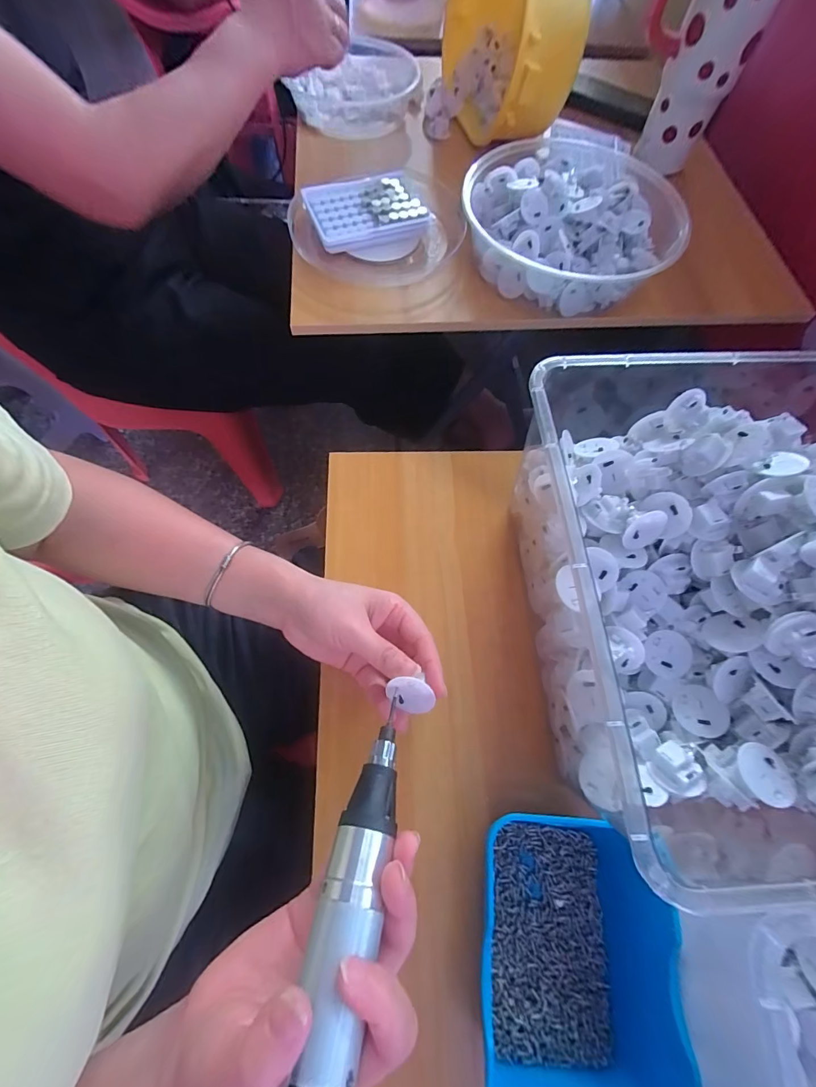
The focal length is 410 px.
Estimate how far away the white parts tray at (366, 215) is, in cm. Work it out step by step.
Endpoints: (312, 225), (427, 206)
Real size ≈ 13.3 cm
Size in pixels = √((427 − 312)² + (225 − 206)²) = 117 px
Depth = focal length × real size ÷ size in pixels = 410 × 13.3 ÷ 117 = 46.6 cm
